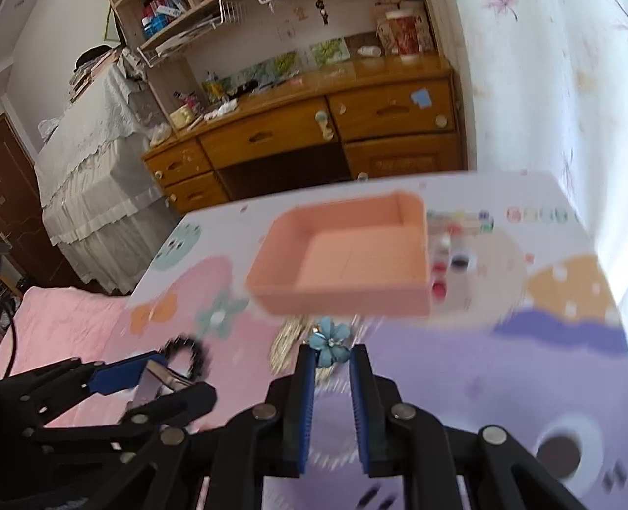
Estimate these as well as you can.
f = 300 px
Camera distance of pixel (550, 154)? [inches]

Somewhere near 12.5 in.

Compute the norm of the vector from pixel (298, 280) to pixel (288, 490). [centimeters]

21.8 cm

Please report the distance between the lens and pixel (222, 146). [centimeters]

96.6 cm.

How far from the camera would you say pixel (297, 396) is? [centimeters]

It's about 8.1 cm away.

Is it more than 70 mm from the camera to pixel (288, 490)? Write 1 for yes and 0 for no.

1

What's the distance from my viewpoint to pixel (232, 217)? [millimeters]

Around 504 mm.

